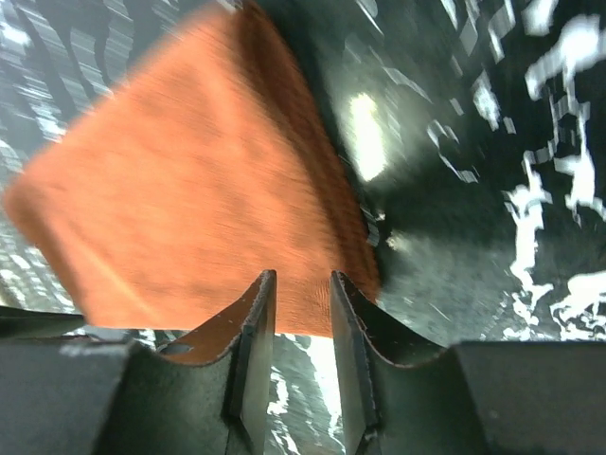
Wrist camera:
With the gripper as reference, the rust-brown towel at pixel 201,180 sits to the left.
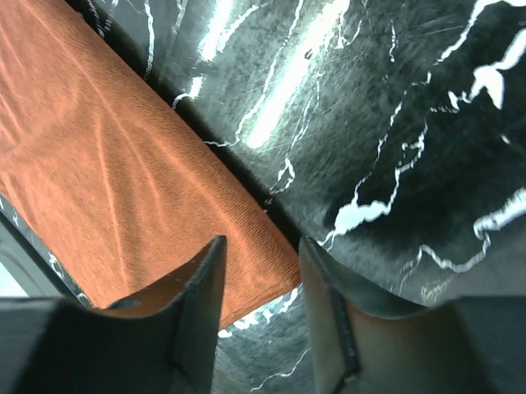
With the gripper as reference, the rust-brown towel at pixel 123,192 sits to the left.
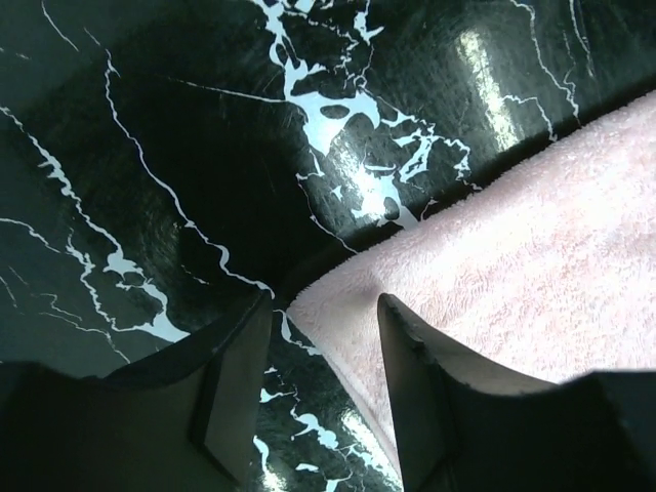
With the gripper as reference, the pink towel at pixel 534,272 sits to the right.
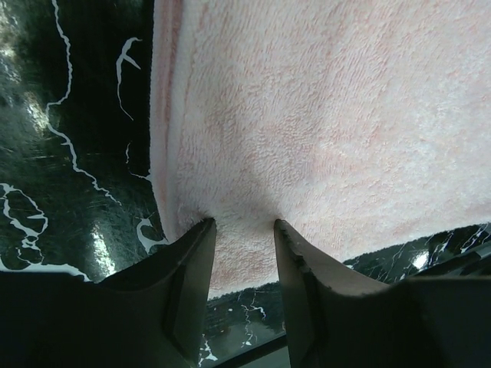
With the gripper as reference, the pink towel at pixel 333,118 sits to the right.
